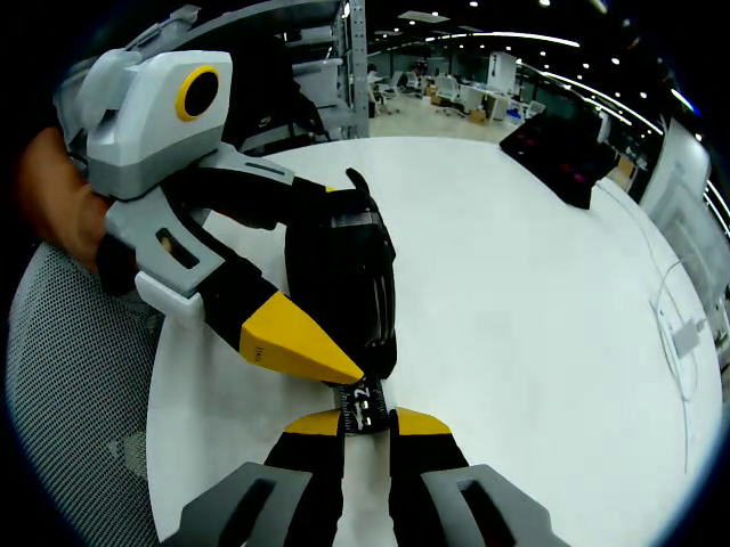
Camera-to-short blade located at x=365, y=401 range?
11.0 cm
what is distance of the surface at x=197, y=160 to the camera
11.2 cm
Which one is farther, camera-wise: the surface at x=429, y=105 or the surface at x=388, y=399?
the surface at x=429, y=105
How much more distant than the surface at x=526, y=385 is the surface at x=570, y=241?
8.7 cm
